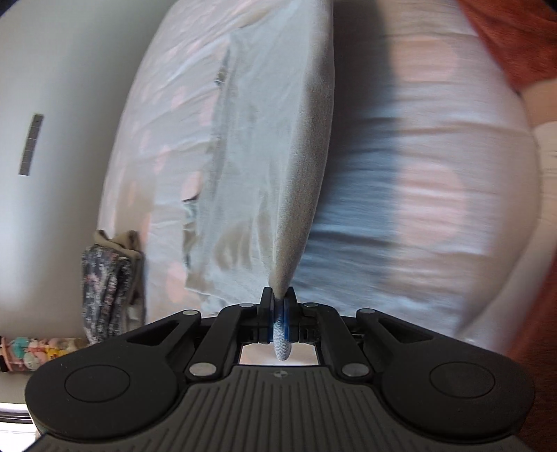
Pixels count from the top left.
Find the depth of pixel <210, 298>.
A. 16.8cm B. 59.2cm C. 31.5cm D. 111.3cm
C
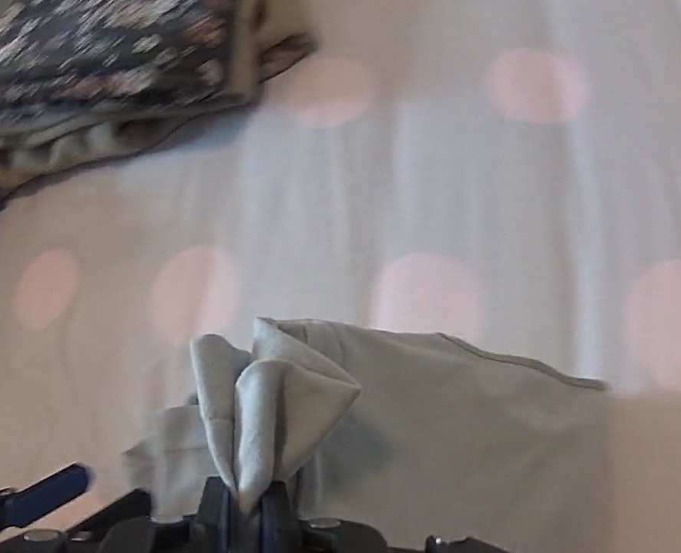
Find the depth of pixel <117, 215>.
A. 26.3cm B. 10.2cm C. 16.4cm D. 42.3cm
D
